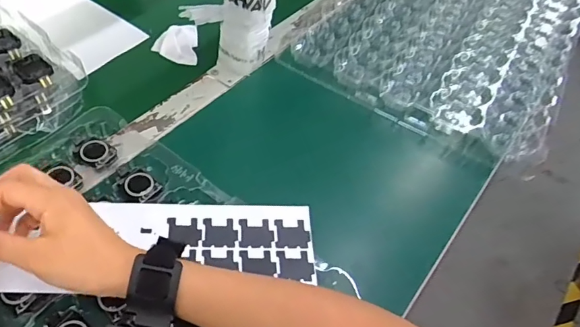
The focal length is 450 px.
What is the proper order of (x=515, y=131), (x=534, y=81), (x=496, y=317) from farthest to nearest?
(x=496, y=317) > (x=534, y=81) > (x=515, y=131)

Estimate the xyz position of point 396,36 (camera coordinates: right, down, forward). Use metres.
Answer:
(0.148, -0.181, 0.662)

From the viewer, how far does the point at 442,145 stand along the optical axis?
56.6 cm

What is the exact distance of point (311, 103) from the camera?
61.0cm

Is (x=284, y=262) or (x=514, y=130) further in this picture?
(x=514, y=130)

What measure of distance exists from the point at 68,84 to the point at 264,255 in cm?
30.0

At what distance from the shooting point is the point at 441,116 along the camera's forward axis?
57.8 cm

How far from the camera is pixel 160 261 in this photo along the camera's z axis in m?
0.314

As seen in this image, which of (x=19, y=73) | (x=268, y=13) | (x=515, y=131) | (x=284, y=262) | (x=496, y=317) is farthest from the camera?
(x=496, y=317)

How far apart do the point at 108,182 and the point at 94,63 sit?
0.745ft

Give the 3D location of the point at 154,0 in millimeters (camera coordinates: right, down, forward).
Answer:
(-352, -424, 1117)

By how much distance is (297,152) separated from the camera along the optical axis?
0.651 meters

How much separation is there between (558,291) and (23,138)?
1516 millimetres

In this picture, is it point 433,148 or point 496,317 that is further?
point 496,317

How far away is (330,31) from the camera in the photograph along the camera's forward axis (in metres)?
0.648

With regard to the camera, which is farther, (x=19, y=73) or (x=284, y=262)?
(x=19, y=73)

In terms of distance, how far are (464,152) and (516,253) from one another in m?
1.075

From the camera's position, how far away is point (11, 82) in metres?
0.435

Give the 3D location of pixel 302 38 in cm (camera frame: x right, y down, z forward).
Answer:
(1.5, -17.4, 62.8)

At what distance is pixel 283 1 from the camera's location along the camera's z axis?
1133mm

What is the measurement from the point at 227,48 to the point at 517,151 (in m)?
0.368

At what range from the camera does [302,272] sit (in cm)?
40.3

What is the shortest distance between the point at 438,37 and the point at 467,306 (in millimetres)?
898
